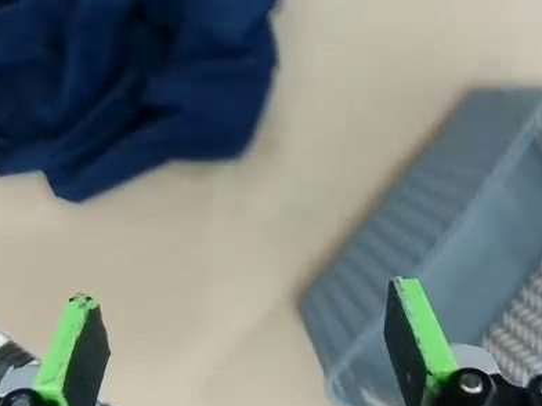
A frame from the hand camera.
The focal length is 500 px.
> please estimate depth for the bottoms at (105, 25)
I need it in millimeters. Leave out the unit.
308
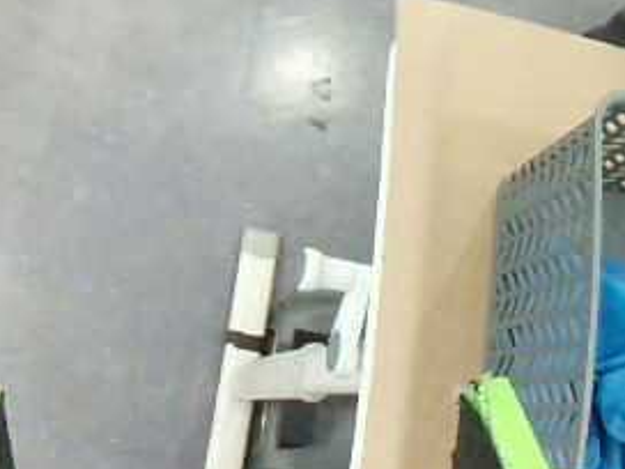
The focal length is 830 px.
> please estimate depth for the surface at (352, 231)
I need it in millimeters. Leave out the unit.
1432
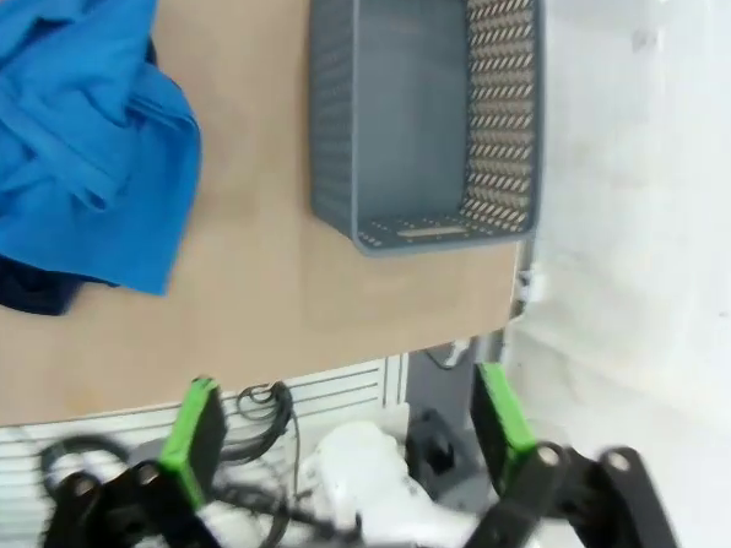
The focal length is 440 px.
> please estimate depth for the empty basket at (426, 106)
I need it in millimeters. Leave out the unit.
493
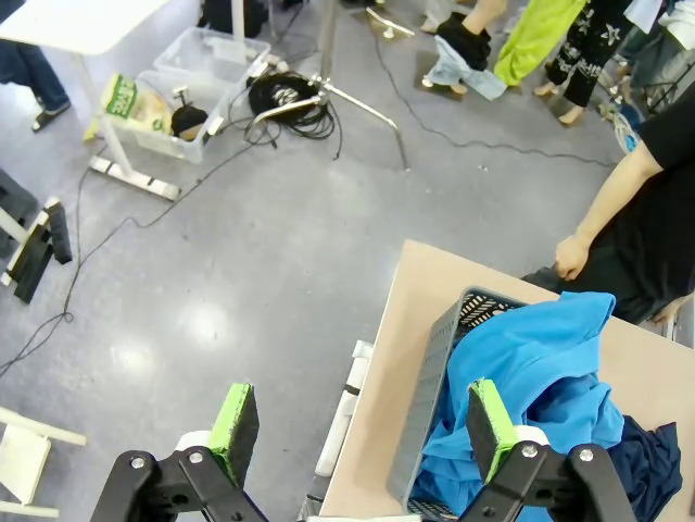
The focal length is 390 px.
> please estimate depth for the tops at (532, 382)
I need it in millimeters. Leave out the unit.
327
